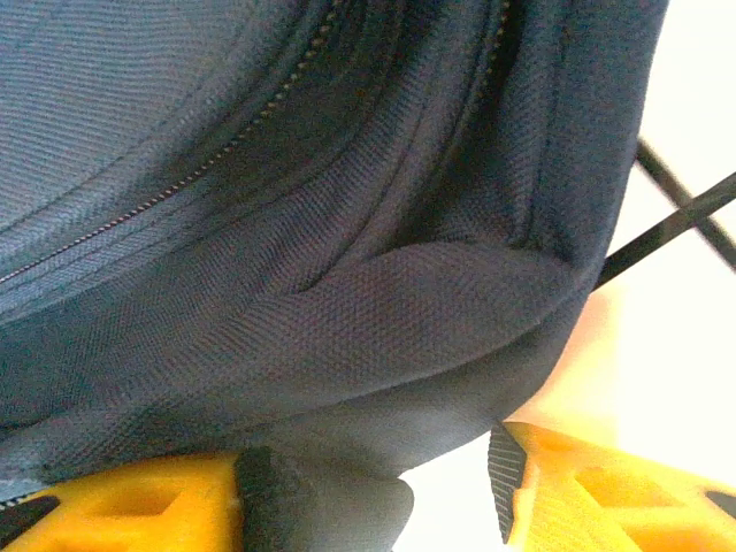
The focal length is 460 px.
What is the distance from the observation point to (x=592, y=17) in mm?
76

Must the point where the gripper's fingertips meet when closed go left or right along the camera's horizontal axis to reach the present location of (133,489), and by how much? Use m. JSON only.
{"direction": "left", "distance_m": 0.039}

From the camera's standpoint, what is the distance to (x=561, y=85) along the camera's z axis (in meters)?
0.079

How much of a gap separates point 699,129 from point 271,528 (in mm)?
102

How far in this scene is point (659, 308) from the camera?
0.280ft

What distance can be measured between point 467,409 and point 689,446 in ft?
0.139

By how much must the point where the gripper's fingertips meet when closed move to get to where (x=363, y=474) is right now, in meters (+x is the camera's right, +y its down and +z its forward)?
(-0.003, 0.008, 0.006)

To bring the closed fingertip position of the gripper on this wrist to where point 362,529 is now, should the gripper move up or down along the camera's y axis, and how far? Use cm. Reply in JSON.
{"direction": "down", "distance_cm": 2.0}

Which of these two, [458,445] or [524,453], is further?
[458,445]

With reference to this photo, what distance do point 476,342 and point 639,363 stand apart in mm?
38

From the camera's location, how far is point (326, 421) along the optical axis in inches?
3.41

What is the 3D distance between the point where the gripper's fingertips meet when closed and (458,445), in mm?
19

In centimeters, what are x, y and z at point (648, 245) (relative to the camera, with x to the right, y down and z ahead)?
(5.3, -0.7, 8.5)

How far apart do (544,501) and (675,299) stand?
0.152 feet

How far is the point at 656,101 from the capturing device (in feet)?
0.267

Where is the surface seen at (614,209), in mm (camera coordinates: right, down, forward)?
(42, -12, 78)

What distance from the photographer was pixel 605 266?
8.8 cm

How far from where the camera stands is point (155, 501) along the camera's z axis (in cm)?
7.1

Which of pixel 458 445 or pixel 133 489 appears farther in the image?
pixel 458 445

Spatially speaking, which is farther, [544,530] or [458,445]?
[458,445]

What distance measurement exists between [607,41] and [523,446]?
70 millimetres

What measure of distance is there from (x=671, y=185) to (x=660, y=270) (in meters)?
0.016

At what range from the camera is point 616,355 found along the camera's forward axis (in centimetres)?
8.9

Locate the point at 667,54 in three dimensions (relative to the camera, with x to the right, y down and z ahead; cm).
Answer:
(5.3, -4.0, 8.0)

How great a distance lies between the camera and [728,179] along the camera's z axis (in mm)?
79
